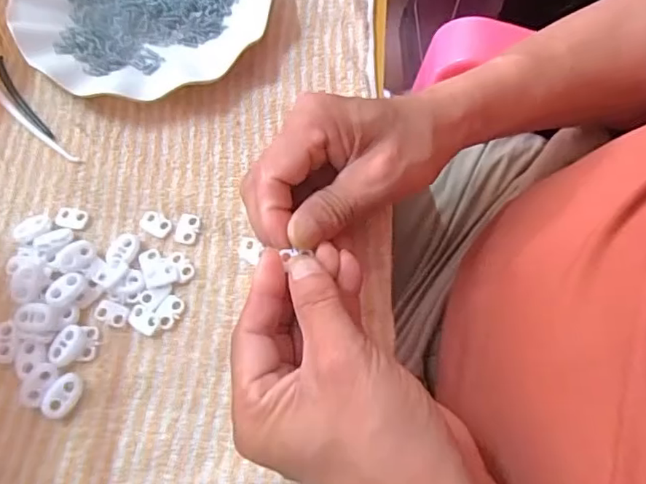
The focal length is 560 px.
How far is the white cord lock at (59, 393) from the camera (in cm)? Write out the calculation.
Edges: (77, 374), (46, 417)
Actual size: about 2.7 cm
Size in pixels = sqrt((77 - 46)^2 + (417 - 374)^2) = 53 px
Distance from the camera = focal length * actual size / size in pixels = 560 * 2.7 / 53 = 28.5 cm
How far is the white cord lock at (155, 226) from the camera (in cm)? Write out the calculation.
Edges: (142, 216), (170, 233)
Actual size: about 2.0 cm
Size in pixels = sqrt((170 - 142)^2 + (233 - 216)^2) = 33 px
Distance from the camera = focal length * actual size / size in pixels = 560 * 2.0 / 33 = 33.9 cm
